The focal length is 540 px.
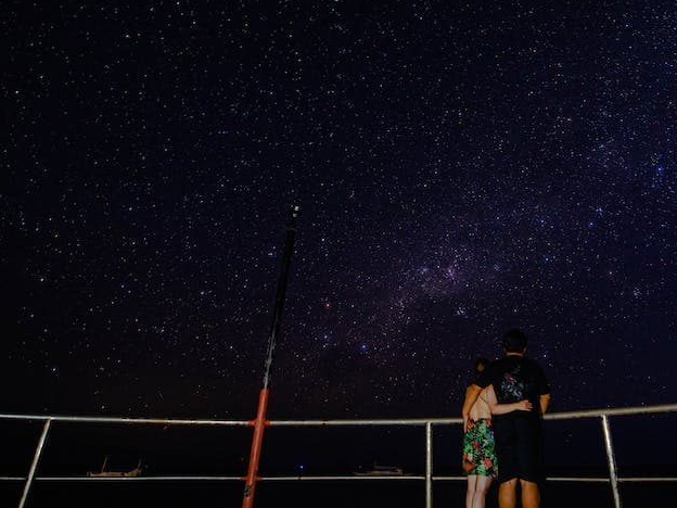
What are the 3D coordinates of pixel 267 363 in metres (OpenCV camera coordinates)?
(-0.63, 1.08, 5.67)

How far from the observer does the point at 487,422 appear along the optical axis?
451 centimetres

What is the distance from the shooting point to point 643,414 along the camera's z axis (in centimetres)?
395

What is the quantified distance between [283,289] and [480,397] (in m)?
2.36

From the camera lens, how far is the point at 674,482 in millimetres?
3488

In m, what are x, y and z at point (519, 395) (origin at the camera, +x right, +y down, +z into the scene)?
(1.39, 1.10, 4.05)

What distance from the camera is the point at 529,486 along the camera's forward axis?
3.93 m

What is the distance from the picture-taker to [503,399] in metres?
4.12

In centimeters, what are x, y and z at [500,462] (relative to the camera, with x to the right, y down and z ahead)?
(126, 161, 414)

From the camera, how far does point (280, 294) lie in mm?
5890

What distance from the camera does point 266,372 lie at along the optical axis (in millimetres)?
5622

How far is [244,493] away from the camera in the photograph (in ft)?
18.0

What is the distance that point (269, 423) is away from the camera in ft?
18.8
